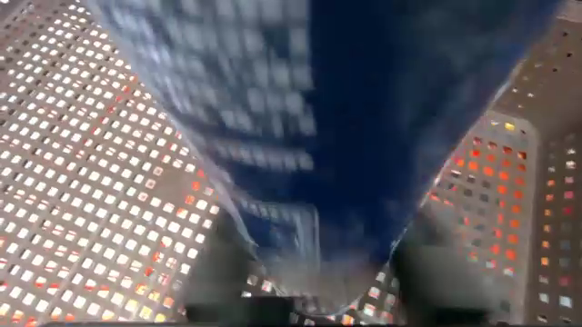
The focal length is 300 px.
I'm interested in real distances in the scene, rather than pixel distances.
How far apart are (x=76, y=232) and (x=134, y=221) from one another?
4.1cm

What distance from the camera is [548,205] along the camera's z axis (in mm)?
203

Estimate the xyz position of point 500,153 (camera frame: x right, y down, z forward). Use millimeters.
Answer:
(160, -13, 224)

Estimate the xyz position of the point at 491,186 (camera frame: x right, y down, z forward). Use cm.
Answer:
(14.9, 1.2, 21.7)

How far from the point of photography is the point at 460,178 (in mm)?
220

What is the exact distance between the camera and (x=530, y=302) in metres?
0.185

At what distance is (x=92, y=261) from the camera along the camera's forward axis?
204 mm

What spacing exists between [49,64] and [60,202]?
0.121 meters

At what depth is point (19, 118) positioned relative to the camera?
238 mm

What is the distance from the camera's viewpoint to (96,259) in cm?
20.4

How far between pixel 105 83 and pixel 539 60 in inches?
12.58

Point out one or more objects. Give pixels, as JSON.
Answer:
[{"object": "chip can", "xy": [365, 118]}]

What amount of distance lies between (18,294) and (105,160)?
0.331 ft

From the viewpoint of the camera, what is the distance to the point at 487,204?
21.4 centimetres

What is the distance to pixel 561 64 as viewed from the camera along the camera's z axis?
0.641ft
